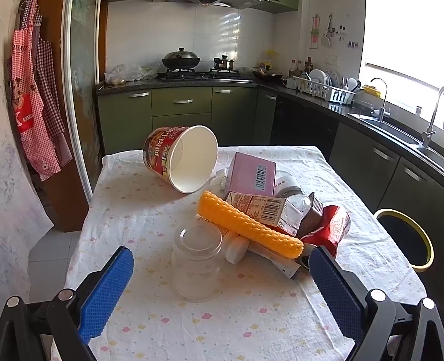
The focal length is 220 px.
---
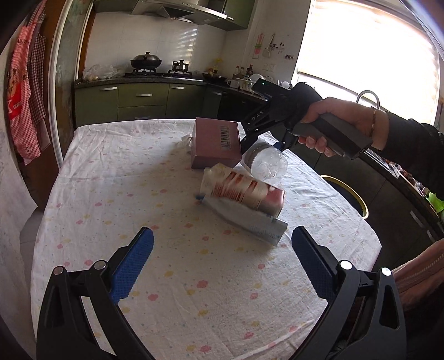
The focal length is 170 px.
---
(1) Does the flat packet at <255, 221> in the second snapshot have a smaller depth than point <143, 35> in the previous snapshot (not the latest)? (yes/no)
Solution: yes
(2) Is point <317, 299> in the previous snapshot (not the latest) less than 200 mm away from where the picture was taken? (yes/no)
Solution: no
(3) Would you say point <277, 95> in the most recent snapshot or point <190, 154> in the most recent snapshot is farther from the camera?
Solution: point <190, 154> in the most recent snapshot
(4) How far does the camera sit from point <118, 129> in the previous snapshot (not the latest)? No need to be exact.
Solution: 1446 mm
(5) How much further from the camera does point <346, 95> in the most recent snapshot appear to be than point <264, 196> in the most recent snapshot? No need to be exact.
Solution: 814 mm
